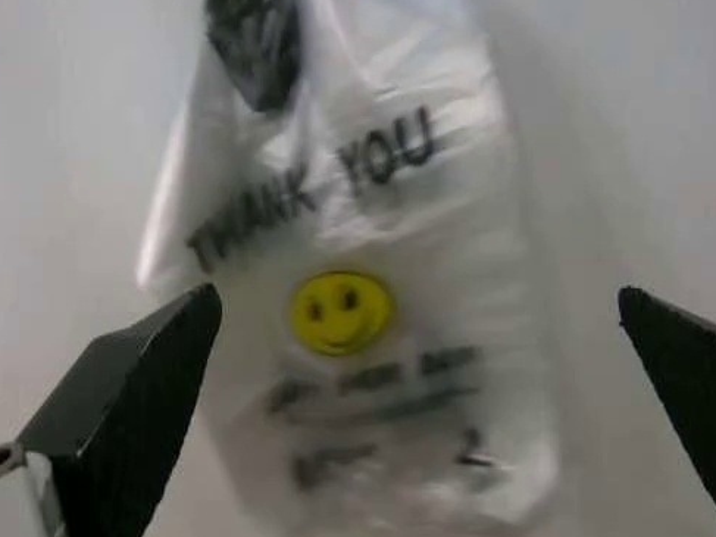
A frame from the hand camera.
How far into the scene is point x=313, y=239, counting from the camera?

40.9 cm.

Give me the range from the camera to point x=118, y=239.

50.9 cm.

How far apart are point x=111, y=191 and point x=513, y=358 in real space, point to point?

41.2 cm.

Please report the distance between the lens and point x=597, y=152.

37.6 cm.

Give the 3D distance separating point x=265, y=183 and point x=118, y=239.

19.9 cm.

